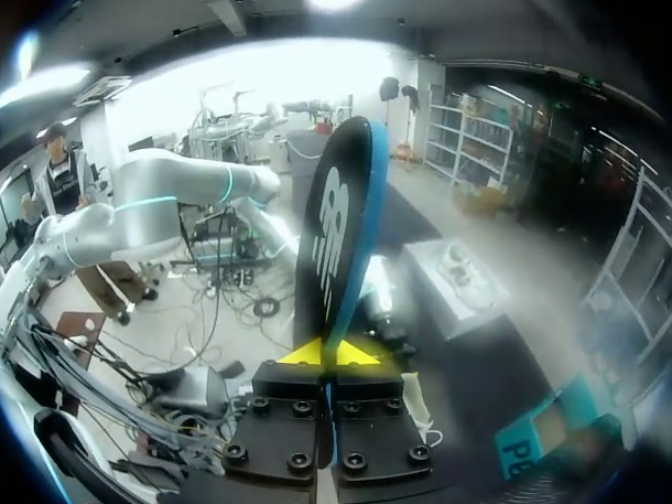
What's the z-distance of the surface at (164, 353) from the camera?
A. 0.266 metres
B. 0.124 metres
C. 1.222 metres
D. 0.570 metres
C

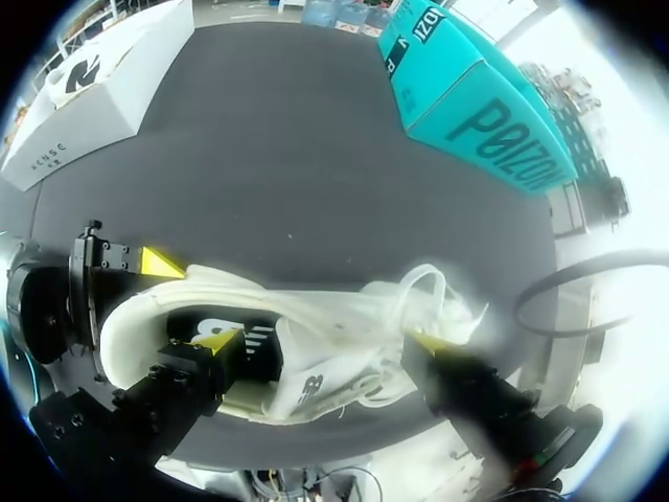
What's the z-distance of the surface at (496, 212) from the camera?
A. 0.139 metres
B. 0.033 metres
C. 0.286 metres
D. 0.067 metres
C

